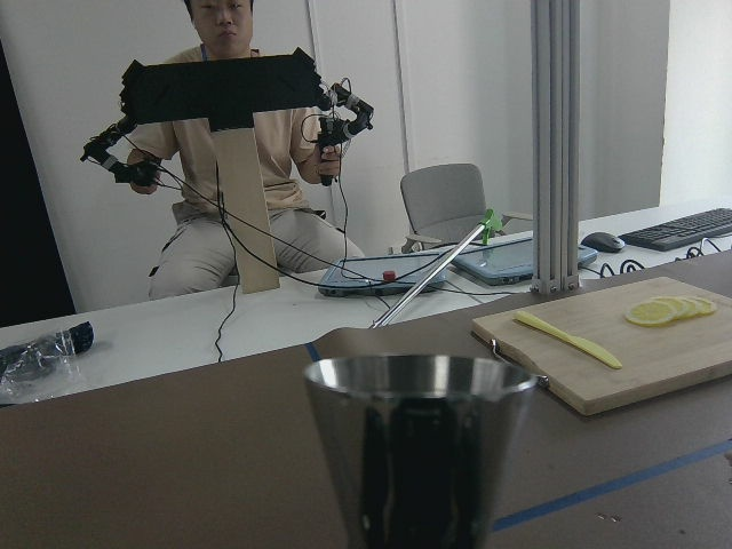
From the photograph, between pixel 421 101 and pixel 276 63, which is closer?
pixel 276 63

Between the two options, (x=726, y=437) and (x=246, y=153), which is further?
(x=246, y=153)

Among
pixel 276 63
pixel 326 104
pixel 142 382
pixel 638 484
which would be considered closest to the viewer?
pixel 638 484

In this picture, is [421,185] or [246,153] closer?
[246,153]

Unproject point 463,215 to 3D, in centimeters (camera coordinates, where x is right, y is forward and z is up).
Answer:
(44.4, 243.1, 28.3)

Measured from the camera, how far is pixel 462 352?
0.671m

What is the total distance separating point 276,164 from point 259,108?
20.99 inches

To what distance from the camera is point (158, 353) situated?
1018mm

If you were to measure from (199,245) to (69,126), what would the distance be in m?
1.131

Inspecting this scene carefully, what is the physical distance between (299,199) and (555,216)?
113.3 cm

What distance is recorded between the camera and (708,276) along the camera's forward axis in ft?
2.725

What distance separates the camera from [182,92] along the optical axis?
1161 mm

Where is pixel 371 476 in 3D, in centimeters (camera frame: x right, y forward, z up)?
(0.2, 22.4, -8.4)

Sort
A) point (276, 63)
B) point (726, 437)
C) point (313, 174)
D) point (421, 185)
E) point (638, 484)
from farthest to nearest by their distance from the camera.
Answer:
point (421, 185), point (313, 174), point (276, 63), point (726, 437), point (638, 484)

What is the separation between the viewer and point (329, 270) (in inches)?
52.35

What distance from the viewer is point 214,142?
47.59 inches

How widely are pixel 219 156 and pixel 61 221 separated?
1419 mm

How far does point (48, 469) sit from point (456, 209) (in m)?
2.077

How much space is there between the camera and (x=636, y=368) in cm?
55.9

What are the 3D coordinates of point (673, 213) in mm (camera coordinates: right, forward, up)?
(955, 1654, 200)

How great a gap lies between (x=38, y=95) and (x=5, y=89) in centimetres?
11.8

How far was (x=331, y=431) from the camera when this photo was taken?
0.763 feet

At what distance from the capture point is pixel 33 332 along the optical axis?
1.201m
